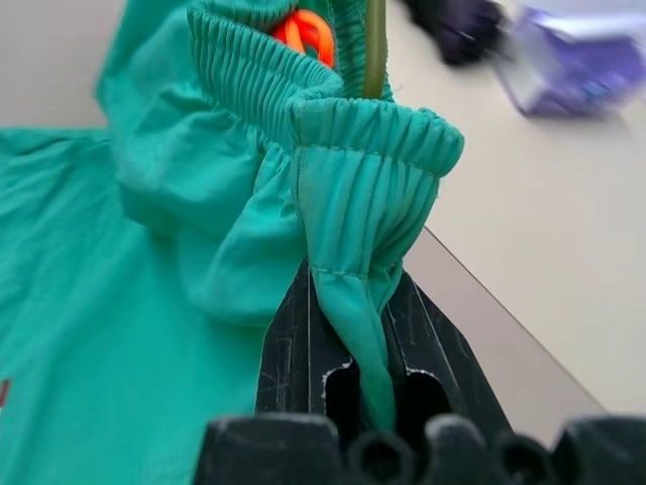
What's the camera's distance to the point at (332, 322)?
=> 62 mm
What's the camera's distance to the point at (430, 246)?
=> 309 mm
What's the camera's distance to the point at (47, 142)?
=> 274 mm
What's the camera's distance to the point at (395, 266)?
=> 71 mm
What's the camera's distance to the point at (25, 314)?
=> 227 mm
